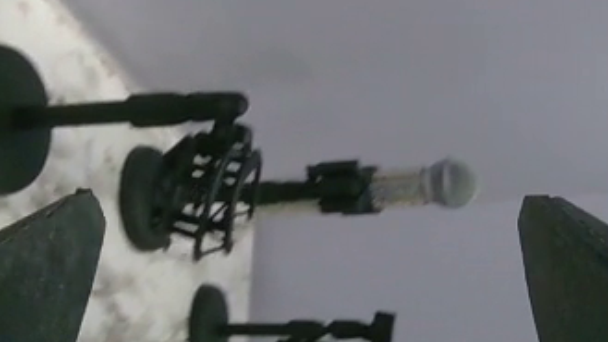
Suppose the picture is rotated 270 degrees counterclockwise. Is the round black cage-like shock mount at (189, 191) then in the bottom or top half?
top

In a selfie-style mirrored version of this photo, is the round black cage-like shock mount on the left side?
no

